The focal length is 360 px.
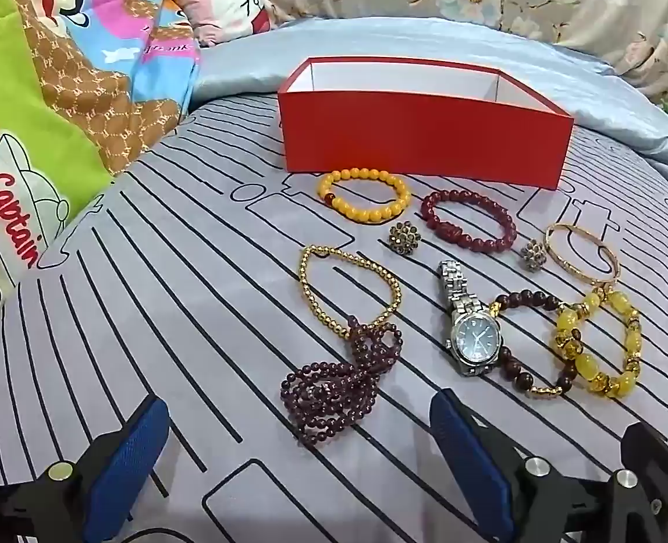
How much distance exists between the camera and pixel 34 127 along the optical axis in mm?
212

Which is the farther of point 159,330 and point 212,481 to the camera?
point 159,330

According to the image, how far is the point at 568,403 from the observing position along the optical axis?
0.418 feet

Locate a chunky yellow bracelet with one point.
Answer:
[598,347]

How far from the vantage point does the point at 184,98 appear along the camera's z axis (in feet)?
1.416

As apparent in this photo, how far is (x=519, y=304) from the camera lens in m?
0.169

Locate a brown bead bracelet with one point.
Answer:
(529,347)

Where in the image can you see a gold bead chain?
(348, 288)

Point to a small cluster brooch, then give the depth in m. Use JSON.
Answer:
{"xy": [404, 238], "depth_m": 0.198}

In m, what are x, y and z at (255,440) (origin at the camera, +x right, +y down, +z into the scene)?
(-0.029, 0.064, 0.123)

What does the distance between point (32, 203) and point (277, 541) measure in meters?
0.289

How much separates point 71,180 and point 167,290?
0.614ft

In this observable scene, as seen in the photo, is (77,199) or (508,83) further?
(508,83)

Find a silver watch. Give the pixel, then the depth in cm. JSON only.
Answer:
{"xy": [468, 323], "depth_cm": 14.7}

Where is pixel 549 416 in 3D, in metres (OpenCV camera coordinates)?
(0.094, 0.059, 0.124)

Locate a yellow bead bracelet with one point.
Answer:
[365, 195]

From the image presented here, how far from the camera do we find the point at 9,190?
183mm

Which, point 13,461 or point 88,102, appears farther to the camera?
point 88,102

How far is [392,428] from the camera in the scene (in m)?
0.126

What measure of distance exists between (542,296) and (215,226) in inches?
7.82

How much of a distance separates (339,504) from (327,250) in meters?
0.129

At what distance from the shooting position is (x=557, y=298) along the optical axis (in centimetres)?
16.9

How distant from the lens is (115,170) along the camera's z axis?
1.204 feet
